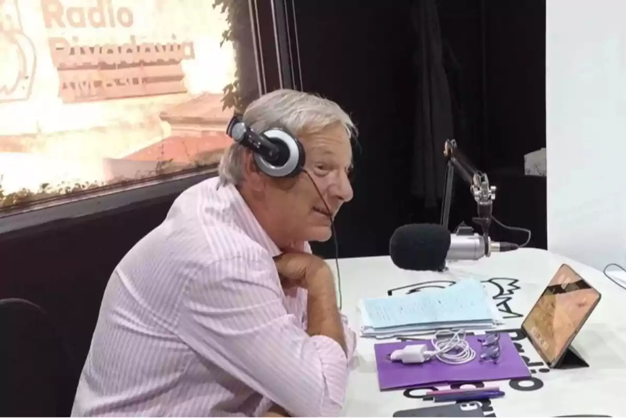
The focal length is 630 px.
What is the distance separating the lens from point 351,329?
1.46 m

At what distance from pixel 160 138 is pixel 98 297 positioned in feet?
2.21

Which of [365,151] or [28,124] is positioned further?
[365,151]

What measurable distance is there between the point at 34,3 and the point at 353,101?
5.24ft

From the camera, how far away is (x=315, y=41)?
2863 mm

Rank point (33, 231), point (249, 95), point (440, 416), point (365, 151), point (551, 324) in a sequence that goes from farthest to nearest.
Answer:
point (365, 151) > point (249, 95) > point (33, 231) > point (551, 324) > point (440, 416)

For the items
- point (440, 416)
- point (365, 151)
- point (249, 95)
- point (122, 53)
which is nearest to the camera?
point (440, 416)

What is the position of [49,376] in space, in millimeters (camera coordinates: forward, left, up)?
(1075, 450, -286)

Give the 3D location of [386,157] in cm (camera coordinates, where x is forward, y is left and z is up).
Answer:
(328, -38, 27)

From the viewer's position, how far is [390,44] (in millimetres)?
3178

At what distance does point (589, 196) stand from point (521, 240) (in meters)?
1.47

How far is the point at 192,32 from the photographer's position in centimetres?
239

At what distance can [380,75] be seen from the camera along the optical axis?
3.15 metres

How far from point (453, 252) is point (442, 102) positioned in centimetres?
155

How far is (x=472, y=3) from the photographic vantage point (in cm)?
341

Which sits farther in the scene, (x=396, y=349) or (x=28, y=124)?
(x=28, y=124)

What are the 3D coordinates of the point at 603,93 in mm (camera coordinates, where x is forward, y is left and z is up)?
(1793, -826, 327)

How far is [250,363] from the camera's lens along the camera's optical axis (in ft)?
3.18

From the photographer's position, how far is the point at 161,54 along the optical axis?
228cm

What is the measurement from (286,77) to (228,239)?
5.92 feet

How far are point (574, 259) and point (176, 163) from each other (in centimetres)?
140

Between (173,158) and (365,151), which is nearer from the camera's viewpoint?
(173,158)

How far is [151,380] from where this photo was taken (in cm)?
102
